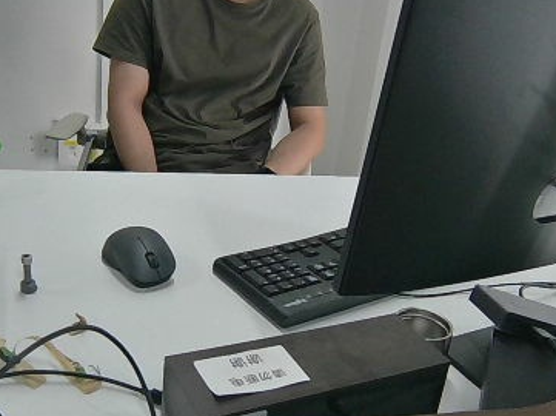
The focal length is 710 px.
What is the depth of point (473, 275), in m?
0.597
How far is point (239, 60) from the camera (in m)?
1.551
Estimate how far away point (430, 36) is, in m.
0.452
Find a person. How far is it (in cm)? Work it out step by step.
Location: (213, 62)
Endpoints: (108, 14), (318, 18)
Span in the image = √((318 - 108)² + (18 - 14)²) = 210 px
Physical span ≈ 45.9 cm
Distance from the camera = focal length · physical span / span in the image = 710 · 45.9 / 210 = 155.2 cm
